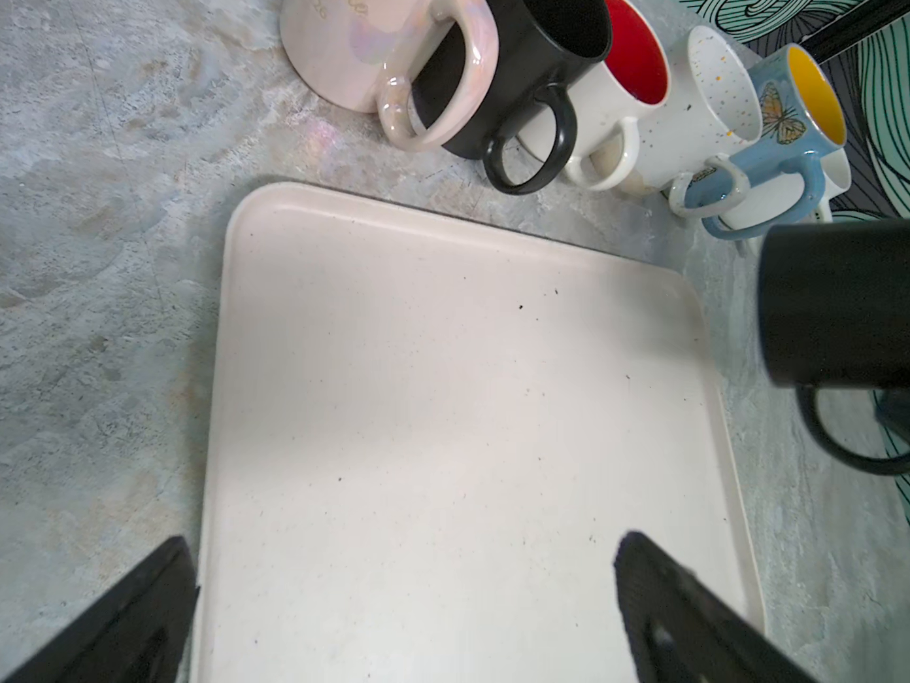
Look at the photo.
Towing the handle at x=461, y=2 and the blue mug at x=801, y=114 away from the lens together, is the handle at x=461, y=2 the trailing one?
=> yes
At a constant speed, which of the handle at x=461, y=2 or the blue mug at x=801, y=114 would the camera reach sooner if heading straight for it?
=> the handle
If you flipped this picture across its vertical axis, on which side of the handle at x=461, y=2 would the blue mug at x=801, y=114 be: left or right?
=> left
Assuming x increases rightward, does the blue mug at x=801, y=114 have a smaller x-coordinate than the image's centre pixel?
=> no
